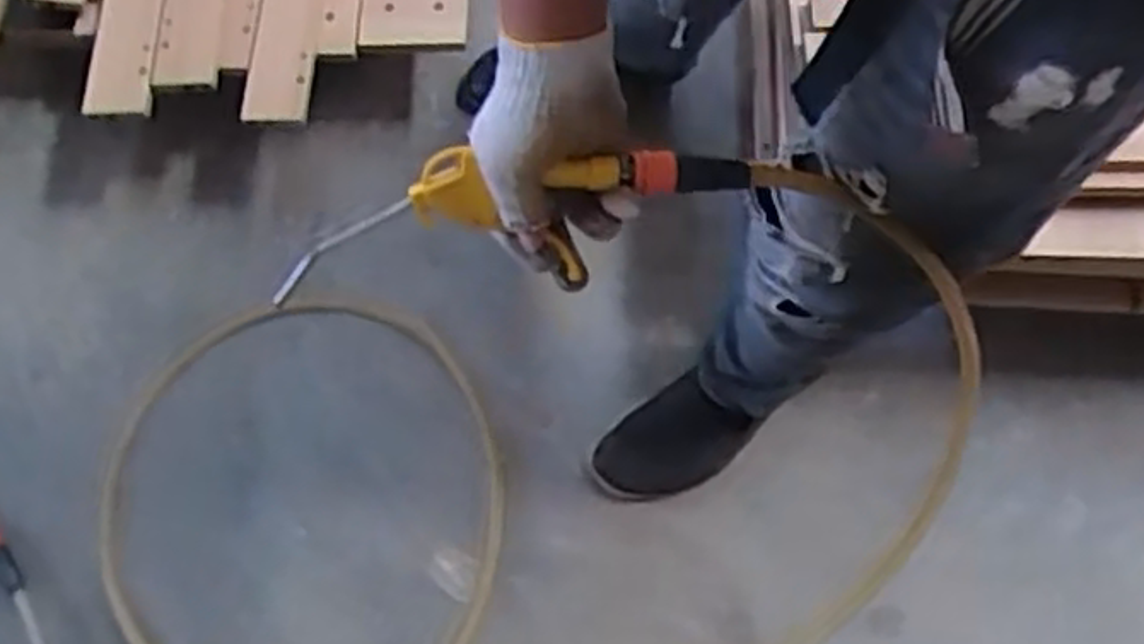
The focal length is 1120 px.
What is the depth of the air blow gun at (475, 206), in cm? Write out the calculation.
Endpoints: (274, 305), (751, 173)
Actual size ≈ 30.8 cm
Size in pixels = √((751 − 274)² + (305 − 173)²) = 495 px
Distance from the camera = focal length × actual size / size in pixels = 1120 × 30.8 / 495 = 69.7 cm
